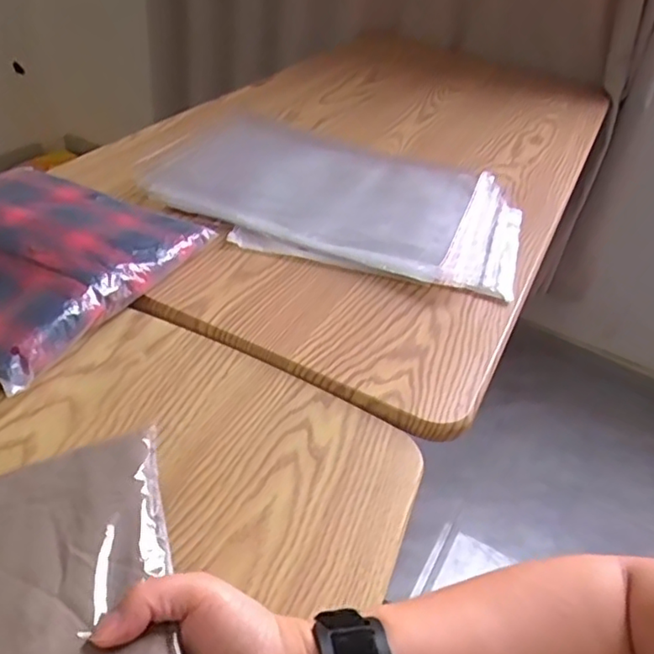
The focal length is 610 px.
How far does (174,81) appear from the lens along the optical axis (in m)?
1.861

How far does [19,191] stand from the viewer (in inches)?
24.91

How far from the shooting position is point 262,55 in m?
1.735

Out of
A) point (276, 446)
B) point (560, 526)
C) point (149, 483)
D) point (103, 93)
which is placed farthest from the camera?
point (103, 93)

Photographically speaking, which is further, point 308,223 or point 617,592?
point 308,223

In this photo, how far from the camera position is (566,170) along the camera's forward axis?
3.331 feet

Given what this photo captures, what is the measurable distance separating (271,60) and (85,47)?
29.87 inches

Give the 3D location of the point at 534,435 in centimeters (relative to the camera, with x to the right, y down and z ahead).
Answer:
(50.6, 26.6, 148.9)

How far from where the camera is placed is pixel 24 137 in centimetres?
233.7

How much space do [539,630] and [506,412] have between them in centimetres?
123.6

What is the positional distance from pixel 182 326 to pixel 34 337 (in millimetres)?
144

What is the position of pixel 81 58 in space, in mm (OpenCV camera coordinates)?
(-843, -921, 2090)

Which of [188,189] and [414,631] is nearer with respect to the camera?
[414,631]

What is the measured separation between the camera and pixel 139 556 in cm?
32.1

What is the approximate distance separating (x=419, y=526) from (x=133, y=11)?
68.23 inches

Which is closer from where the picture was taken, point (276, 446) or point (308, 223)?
point (276, 446)

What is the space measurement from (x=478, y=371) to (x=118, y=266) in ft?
1.147

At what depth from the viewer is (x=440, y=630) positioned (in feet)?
1.032

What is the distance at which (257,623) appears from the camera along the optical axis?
0.299 metres

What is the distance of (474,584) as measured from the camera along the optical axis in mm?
357

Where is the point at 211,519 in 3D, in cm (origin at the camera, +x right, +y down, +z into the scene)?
(-8.2, 13.6, 43.2)

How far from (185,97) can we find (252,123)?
1107mm

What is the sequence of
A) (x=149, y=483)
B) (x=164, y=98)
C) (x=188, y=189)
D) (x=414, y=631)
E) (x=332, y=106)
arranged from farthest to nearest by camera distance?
(x=164, y=98) → (x=332, y=106) → (x=188, y=189) → (x=149, y=483) → (x=414, y=631)
